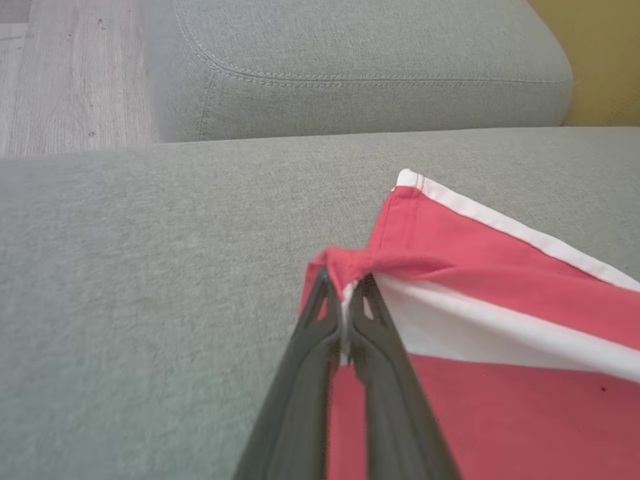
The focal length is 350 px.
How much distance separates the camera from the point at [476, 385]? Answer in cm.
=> 15.9 cm
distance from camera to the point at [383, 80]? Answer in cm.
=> 38.0 cm
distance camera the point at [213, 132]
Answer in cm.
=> 35.0 cm
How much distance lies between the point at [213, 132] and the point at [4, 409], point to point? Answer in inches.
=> 10.9 in
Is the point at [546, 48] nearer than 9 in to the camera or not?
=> no
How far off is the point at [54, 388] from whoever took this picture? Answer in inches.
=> 5.7 in
